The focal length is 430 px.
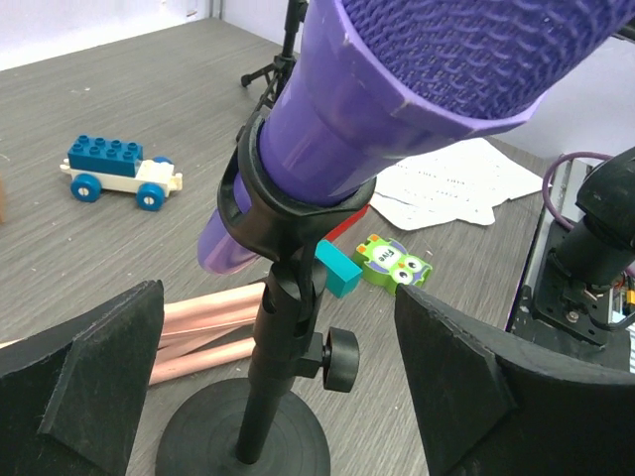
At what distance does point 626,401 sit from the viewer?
2.06 inches

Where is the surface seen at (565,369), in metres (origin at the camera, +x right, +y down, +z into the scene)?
(0.043, 0.023, 0.078)

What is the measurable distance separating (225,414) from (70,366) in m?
0.218

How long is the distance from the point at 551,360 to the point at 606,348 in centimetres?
42.2

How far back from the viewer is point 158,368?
0.961 feet

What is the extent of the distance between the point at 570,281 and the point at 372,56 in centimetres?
48.2

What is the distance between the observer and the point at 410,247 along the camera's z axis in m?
0.476

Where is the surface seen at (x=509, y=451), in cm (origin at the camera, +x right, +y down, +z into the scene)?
(3.4, 3.8, 7.8)

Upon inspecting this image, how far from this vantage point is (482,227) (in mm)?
533

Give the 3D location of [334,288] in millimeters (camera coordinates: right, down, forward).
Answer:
(15, 46, 398)

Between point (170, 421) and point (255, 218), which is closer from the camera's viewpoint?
point (255, 218)

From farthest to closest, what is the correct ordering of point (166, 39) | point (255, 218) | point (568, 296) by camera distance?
point (166, 39) > point (568, 296) > point (255, 218)

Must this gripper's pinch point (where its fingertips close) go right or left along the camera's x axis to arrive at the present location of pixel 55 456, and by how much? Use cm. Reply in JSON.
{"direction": "left", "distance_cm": 3.6}

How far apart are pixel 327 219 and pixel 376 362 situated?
260 mm

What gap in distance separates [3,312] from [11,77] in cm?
40.1

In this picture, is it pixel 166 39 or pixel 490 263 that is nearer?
pixel 490 263

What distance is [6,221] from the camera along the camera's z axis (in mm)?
372

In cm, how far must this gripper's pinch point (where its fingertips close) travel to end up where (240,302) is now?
17.1

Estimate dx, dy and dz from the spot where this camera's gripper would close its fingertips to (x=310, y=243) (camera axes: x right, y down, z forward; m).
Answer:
(0.011, -0.017, -0.012)

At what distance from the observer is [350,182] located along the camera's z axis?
114mm

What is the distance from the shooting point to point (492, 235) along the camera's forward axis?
1.729ft

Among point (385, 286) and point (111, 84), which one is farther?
point (111, 84)

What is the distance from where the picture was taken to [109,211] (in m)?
0.412

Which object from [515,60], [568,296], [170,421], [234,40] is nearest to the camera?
[515,60]

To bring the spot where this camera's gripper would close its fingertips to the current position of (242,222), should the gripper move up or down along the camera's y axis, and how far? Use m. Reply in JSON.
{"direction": "up", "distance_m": 0.024}

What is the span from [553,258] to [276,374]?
422 millimetres

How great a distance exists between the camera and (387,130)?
86 millimetres
